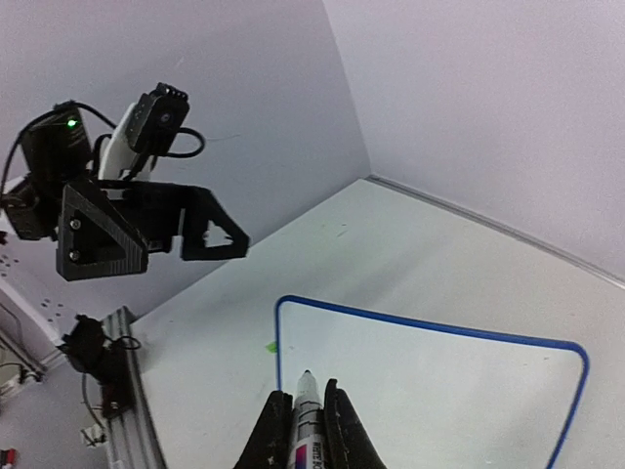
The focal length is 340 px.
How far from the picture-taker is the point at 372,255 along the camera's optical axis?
64.3cm

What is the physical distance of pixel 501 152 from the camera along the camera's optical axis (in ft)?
1.718

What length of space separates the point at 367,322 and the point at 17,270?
547mm

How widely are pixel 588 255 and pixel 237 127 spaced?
0.741 m

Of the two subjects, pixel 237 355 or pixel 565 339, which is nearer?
pixel 565 339

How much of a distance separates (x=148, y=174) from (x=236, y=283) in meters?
0.480

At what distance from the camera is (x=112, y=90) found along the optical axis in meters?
0.536

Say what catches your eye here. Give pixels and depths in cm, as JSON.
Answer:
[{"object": "marker", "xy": [306, 415], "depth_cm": 8.0}]

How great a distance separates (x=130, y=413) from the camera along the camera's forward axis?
18.49 inches

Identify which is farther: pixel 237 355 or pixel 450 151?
pixel 450 151

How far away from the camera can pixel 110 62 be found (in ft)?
1.680

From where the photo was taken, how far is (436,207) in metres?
0.701

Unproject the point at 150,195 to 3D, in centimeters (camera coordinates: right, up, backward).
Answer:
(-12.3, 3.0, -24.6)

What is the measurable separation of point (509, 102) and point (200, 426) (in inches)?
27.94

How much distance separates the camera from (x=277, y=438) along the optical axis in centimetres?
6.6

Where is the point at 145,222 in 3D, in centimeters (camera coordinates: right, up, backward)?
(-13.1, 1.0, -25.4)

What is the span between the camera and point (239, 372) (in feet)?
1.674

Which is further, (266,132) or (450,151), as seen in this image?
(266,132)
